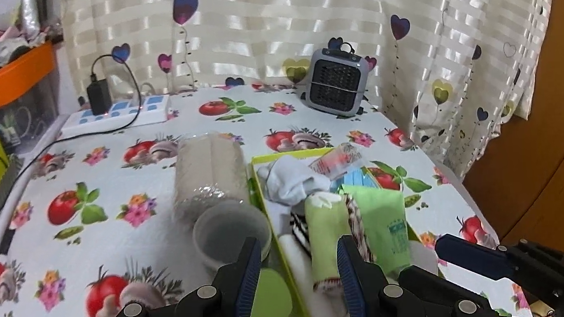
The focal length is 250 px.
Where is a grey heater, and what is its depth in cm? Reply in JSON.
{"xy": [336, 83], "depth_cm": 47.9}
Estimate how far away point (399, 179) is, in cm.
39.1
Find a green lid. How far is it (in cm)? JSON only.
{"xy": [272, 297], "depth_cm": 17.4}
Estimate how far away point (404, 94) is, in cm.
60.4
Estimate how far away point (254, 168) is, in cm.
32.9
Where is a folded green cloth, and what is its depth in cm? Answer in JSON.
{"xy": [383, 222], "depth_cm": 26.4}
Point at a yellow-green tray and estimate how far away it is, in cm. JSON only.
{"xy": [262, 185], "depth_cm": 31.2}
